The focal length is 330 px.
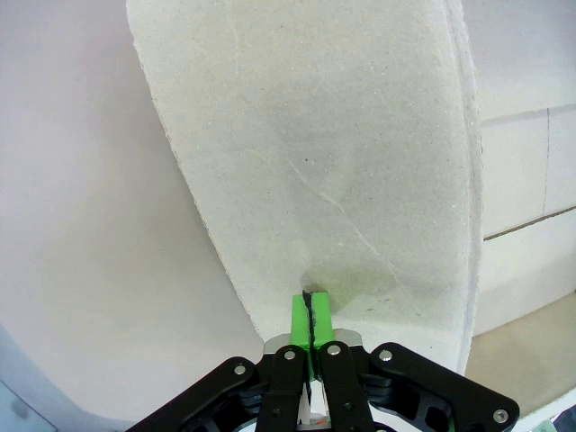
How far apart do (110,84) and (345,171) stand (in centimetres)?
15.6

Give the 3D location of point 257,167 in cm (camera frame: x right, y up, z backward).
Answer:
(-1.0, 1.8, -11.4)

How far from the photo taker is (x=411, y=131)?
3.66 inches

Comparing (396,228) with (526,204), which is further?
(526,204)

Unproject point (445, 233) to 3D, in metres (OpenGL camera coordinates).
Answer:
(0.057, -0.005, -0.109)

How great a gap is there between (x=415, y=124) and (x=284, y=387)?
0.285 feet

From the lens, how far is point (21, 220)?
0.21 meters

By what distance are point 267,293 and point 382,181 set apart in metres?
0.07

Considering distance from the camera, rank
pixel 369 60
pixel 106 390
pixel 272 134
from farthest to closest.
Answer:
1. pixel 106 390
2. pixel 272 134
3. pixel 369 60

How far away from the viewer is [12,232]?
8.69 inches

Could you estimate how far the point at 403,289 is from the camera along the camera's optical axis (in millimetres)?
127

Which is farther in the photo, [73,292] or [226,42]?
[73,292]

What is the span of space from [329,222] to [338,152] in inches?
1.09

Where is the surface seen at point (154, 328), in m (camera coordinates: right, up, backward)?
(-0.120, -0.098, -0.269)

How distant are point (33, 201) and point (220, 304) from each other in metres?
0.18

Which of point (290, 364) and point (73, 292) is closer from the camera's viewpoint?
point (290, 364)

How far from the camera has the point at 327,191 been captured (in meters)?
0.11

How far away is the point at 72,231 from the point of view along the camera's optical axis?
22.0 centimetres

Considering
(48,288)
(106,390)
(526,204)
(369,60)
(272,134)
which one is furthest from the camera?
(106,390)

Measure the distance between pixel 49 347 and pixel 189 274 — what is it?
250 millimetres

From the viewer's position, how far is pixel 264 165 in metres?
0.11

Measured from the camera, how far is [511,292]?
0.822 feet

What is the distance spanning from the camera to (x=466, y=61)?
0.254ft
